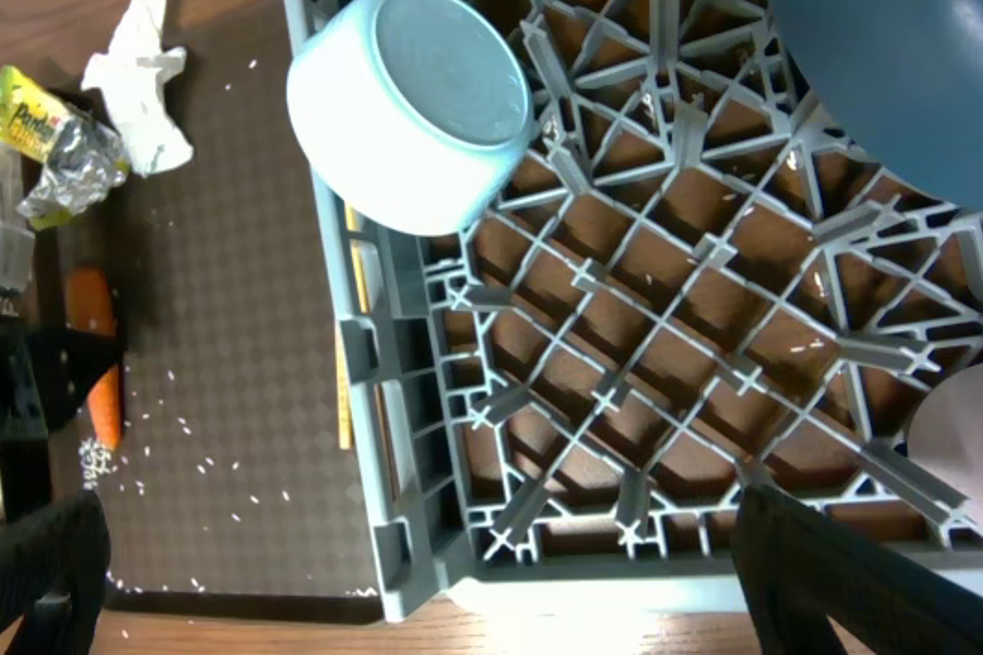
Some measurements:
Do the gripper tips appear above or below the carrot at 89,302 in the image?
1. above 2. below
2

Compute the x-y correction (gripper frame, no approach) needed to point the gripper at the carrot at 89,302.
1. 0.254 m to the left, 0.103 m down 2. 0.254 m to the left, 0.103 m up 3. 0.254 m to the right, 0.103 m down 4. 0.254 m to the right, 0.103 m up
1

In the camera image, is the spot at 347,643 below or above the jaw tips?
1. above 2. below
2

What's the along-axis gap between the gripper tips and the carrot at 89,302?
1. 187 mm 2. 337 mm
2

